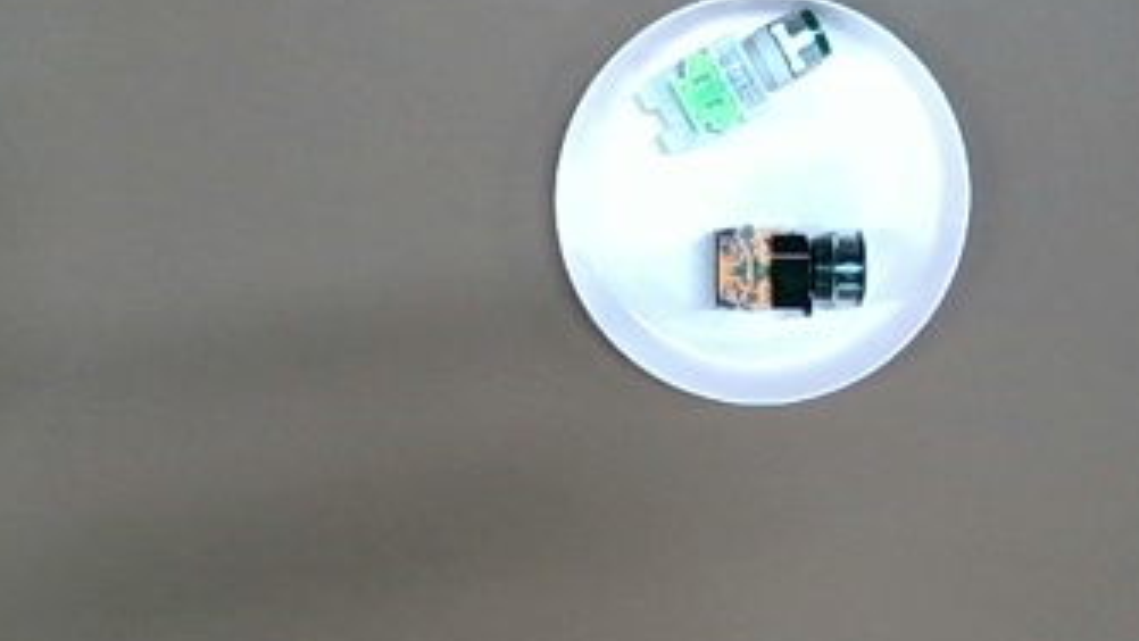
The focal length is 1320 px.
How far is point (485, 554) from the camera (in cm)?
62.7
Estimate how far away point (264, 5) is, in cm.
58.6
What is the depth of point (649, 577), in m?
0.630
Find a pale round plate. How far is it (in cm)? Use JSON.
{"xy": [854, 148], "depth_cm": 59.8}
